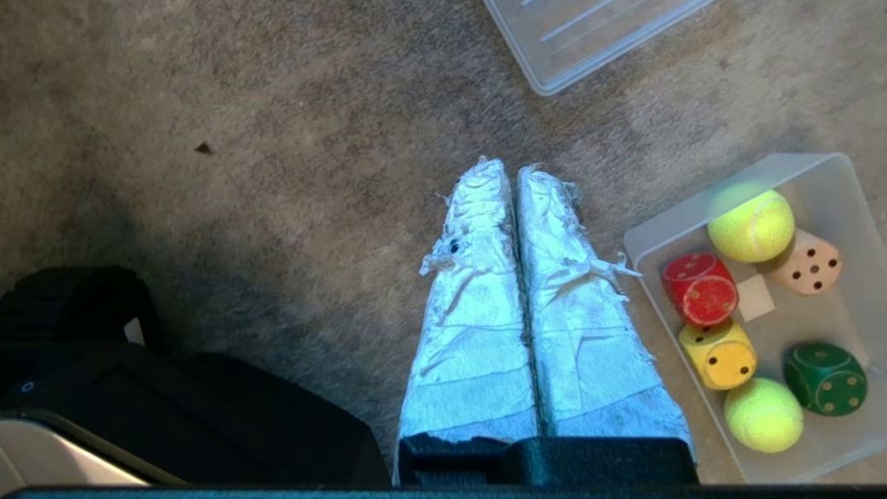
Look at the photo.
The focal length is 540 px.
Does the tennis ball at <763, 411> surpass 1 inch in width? Yes.
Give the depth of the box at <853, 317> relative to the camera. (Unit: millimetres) 496
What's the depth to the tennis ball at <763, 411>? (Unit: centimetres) 48.1
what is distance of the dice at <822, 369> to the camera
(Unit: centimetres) 48.0
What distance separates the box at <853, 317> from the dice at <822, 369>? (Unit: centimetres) 6.0
